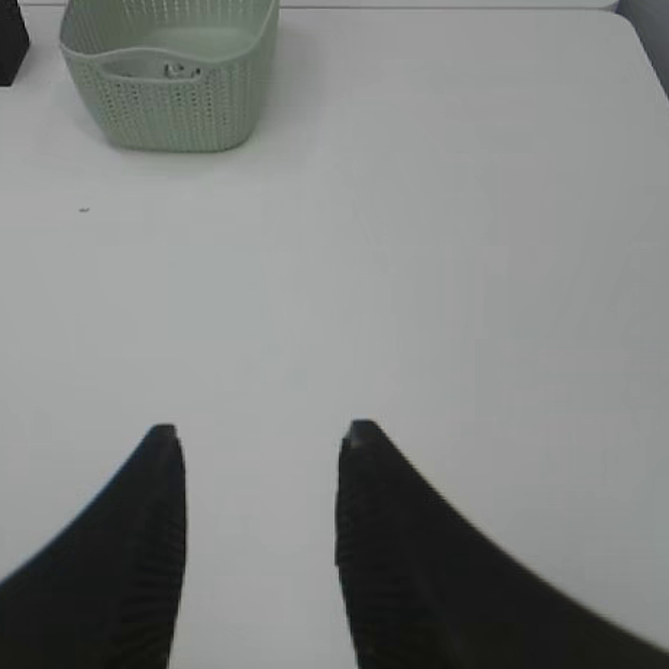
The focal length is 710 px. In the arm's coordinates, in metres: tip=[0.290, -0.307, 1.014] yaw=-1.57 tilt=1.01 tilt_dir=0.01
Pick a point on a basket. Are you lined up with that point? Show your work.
Basket: at (142, 67)
Spot straight below the gripper: (260, 650)
Gap right in the image ≈ -0.078 m
Gap up in the image ≈ 0.372 m
Image right, in the arm's axes = (cos(yaw), sin(yaw)) = (cos(-1.57), sin(-1.57)) = (0.001, -1.000)
Image up, in the arm's axes = (-sin(yaw), cos(yaw)) = (1.000, 0.001)
Move = gap right * image right + gap up * image up = -0.078 * (0.001, -1.000) + 0.372 * (1.000, 0.001) = (0.372, 0.078) m
Target = tip + move = (0.290, -0.307) + (0.372, 0.078) = (0.662, -0.229) m
Length of the move = sqrt(0.372^2 + 0.078^2) = 0.380 m
Lined up (within 0.02 m)? 0.380 >= 0.02, so no
